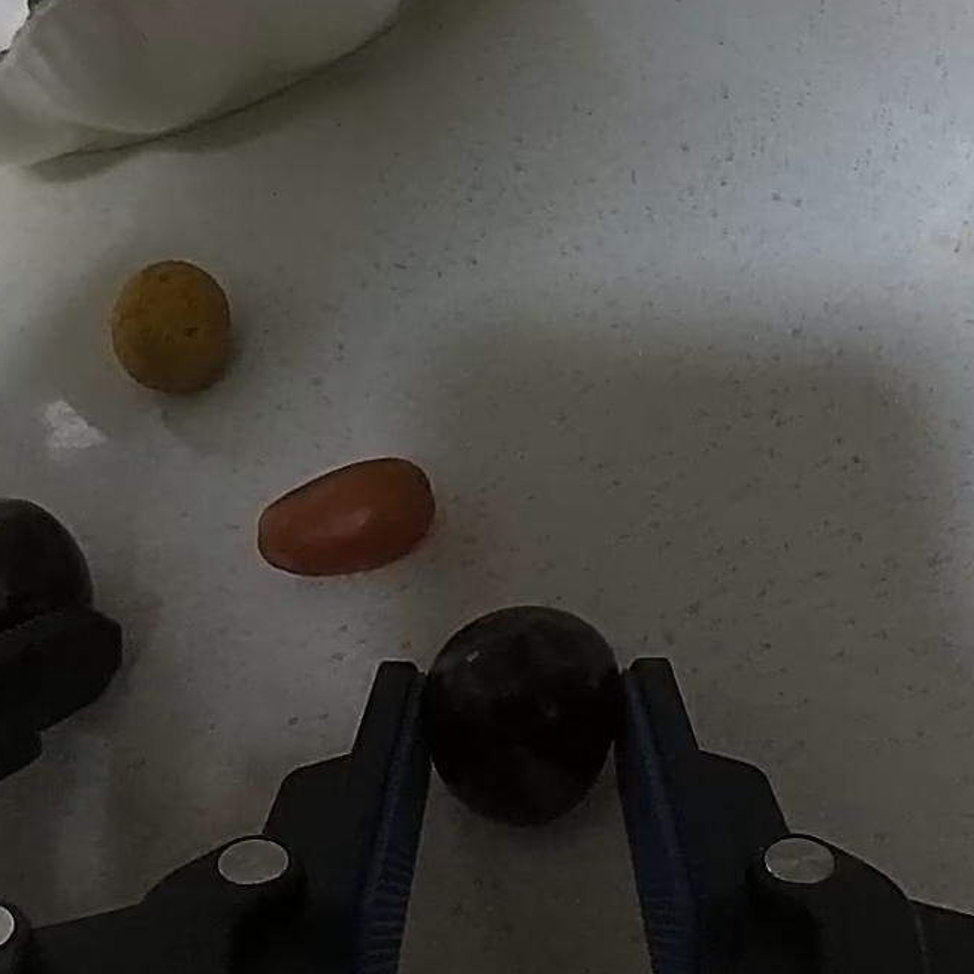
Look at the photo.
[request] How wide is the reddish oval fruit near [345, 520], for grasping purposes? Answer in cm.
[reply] 1.7
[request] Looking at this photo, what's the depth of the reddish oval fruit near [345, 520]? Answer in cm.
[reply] 14.4
